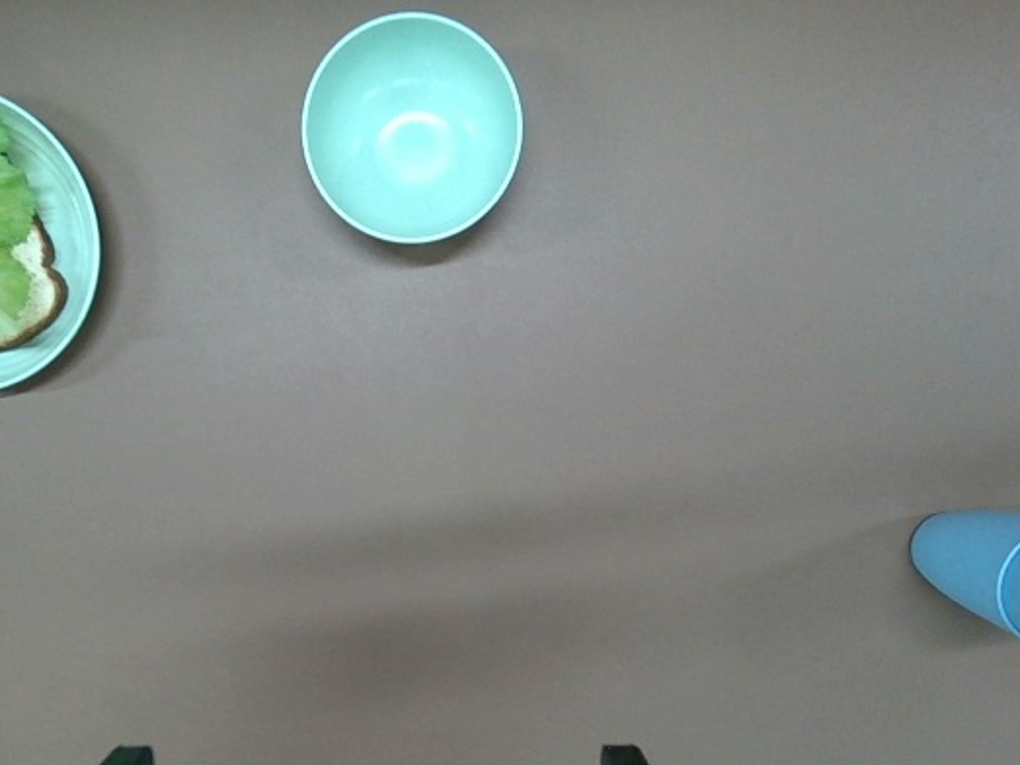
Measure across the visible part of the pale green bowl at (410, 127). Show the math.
Real size: about 13.6 cm
Edges: (303, 127), (521, 127)
Apparent size = 521 - 303 = 218 px
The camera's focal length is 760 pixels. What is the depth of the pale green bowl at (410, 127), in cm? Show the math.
Depth = focal length * real size / apparent size = 760 * 13.6 / 218 = 47.4 cm
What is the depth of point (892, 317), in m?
0.53
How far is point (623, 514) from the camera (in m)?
0.55
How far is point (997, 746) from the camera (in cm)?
57.8
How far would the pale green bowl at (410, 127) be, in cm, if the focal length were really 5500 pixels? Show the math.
Depth = focal length * real size / apparent size = 5500 * 13.6 / 218 = 343.1 cm
